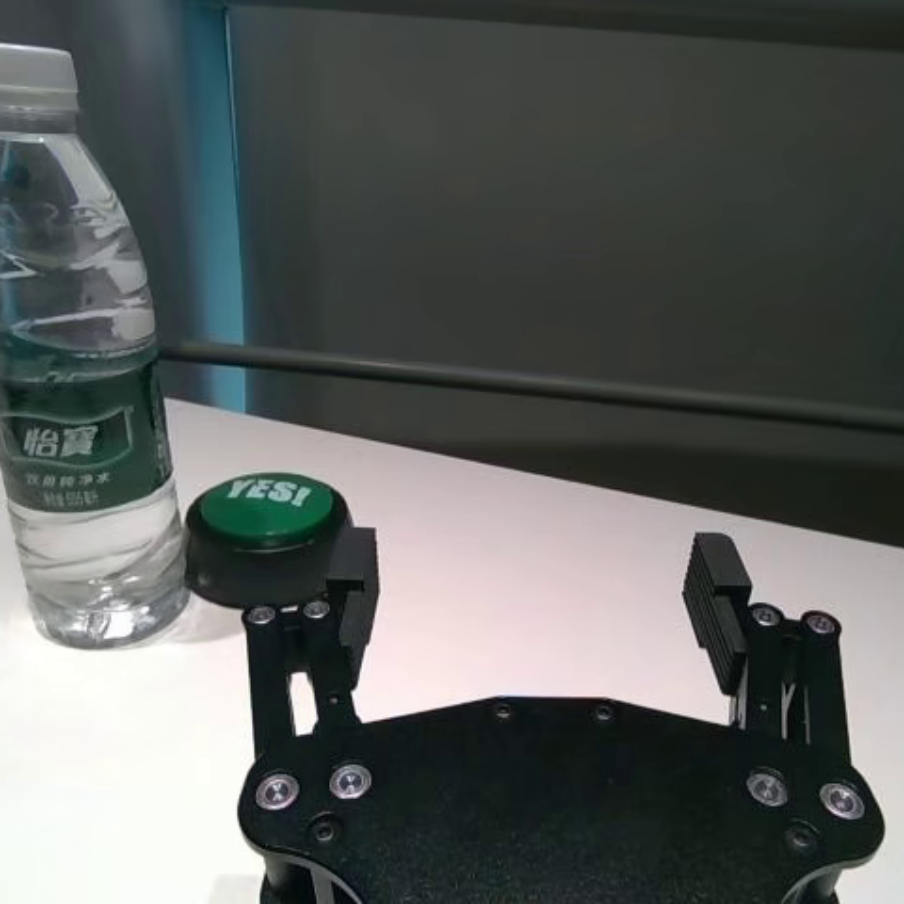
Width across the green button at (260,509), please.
~0.059 metres.

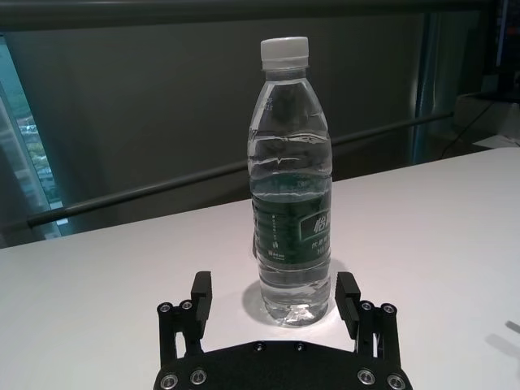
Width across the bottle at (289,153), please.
~0.060 metres.

